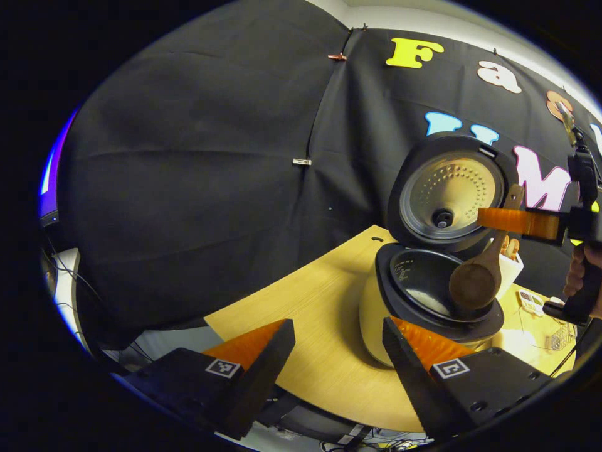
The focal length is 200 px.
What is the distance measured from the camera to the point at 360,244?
2.209 feet

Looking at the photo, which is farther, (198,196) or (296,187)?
(296,187)

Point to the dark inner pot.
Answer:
(424, 292)

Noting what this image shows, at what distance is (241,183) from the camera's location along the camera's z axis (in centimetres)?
74.5

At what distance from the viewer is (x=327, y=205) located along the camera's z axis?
1001mm

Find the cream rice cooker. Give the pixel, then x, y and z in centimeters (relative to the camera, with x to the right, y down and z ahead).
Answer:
(377, 314), at (10.0, 13.8, 23.5)

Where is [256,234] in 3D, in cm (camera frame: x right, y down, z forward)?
(-20.4, 4.3, 90.4)

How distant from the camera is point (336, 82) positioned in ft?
2.574

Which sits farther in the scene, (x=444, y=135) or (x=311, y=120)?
(x=311, y=120)

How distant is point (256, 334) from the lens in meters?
0.115

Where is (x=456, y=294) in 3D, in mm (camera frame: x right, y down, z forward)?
(217, 113, 208)

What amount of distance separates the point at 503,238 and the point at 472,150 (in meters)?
0.156

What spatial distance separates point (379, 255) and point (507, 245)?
479 mm

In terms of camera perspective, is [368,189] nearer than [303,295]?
No

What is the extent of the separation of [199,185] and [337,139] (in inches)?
26.25

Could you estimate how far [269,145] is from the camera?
760mm

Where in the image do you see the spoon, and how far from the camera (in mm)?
[475, 283], 181 mm

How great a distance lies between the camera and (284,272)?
109.1 centimetres

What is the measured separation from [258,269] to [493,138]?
130.2 cm

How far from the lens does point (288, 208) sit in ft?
3.250
